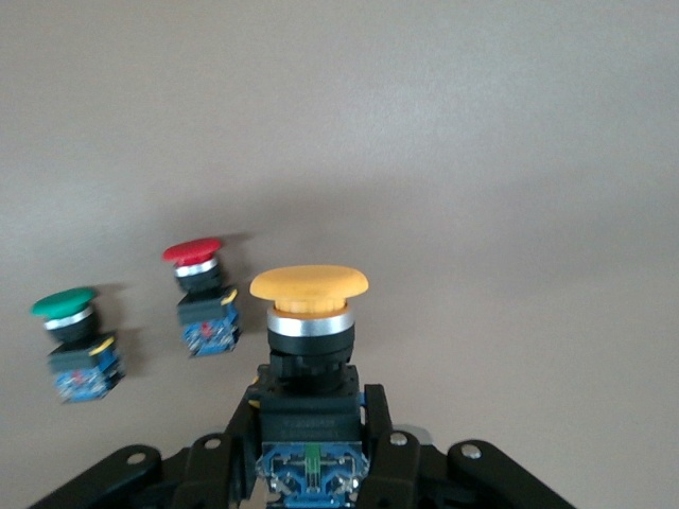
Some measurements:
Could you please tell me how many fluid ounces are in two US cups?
16 US fluid ounces
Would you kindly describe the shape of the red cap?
It is round and fairly flat, like a mushroom top.
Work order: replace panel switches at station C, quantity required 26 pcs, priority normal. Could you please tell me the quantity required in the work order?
26 pcs
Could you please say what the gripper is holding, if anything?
A push button with a yellow cap
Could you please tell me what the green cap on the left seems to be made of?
Plastic
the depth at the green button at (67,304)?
around 282 millimeters
